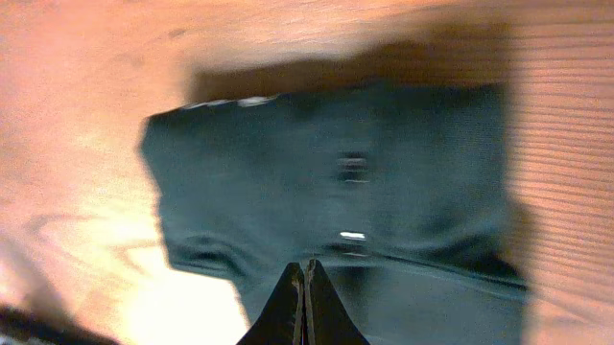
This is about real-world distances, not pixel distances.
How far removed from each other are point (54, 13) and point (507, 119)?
289 mm

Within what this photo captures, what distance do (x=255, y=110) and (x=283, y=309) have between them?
0.402ft

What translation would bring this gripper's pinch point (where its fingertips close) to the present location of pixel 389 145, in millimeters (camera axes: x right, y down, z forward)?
(44, -48, 63)

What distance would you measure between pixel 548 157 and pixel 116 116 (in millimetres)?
281

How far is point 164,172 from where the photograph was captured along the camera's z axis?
18.8cm

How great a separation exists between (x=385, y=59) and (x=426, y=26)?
0.081ft

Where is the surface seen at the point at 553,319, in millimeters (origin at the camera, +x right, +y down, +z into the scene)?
(165, 98, 204)

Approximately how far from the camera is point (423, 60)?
161 millimetres

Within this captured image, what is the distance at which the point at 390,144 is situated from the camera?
157mm

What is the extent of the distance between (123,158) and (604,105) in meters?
0.31

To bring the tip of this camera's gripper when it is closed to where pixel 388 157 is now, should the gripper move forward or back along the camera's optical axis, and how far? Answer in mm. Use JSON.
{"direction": "forward", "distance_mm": 65}

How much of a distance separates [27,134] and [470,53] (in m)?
0.34

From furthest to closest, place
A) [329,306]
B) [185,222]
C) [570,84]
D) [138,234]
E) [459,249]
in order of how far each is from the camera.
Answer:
[138,234] > [185,222] > [459,249] > [570,84] > [329,306]

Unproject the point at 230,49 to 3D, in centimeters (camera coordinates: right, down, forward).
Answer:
(-4.4, -7.3, 18.7)

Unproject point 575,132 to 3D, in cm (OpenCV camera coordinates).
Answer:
(13.8, -1.9, 15.6)

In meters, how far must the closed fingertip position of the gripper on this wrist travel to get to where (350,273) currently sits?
0.12

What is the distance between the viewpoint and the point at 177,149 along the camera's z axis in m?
0.18

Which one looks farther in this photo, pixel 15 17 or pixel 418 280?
pixel 15 17

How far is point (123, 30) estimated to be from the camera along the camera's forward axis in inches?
7.91

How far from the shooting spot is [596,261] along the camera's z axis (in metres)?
0.18

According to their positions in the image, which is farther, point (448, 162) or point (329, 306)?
point (448, 162)

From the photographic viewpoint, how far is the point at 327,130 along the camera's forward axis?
0.16m

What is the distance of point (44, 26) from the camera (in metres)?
0.22

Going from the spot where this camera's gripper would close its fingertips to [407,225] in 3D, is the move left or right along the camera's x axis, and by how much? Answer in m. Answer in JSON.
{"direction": "right", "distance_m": 0.058}

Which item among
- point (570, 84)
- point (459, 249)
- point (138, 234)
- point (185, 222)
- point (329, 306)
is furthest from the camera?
point (138, 234)

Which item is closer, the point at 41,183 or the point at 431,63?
the point at 431,63

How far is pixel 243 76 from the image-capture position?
192 millimetres
